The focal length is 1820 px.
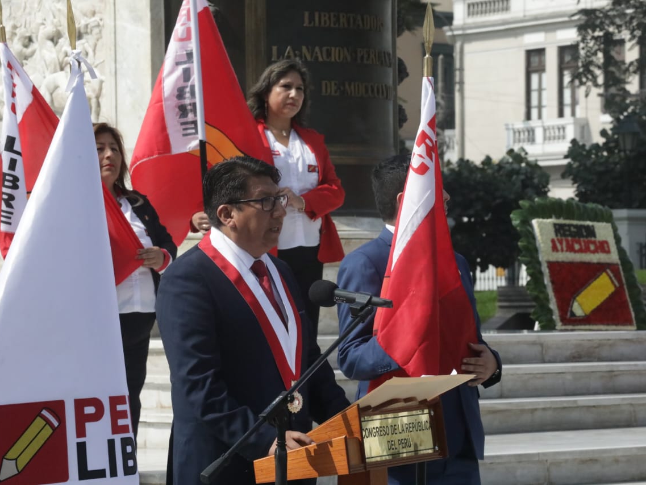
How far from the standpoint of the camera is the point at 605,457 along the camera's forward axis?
10318 millimetres

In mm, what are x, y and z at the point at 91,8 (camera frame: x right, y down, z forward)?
(-1600, -1616, 12606)

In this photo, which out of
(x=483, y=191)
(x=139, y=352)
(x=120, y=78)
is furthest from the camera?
(x=483, y=191)

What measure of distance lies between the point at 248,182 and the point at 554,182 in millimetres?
60822

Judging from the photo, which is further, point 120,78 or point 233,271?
point 120,78

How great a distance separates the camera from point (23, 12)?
42.3 feet

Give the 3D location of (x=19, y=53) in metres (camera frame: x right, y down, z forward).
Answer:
(-2.14, -1.33, 12.89)

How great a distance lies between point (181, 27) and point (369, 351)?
3.49 meters

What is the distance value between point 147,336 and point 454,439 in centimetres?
262

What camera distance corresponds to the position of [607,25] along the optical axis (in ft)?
116

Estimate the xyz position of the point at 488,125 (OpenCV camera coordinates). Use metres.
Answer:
(6.30, -4.42, 69.19)

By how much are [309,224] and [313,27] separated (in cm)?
331

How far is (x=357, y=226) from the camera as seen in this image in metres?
13.2

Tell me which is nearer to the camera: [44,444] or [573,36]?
[44,444]

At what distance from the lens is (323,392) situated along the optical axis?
598 centimetres

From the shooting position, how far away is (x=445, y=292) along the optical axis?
6841 mm

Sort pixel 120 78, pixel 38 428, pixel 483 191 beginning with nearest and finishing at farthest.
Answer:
pixel 38 428
pixel 120 78
pixel 483 191

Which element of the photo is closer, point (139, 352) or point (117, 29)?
point (139, 352)

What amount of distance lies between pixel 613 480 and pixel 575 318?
3.60m

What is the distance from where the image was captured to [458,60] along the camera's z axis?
7016 centimetres

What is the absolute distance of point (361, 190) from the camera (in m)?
13.6

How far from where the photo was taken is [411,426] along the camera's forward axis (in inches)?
218

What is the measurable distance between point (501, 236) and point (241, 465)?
2384 centimetres
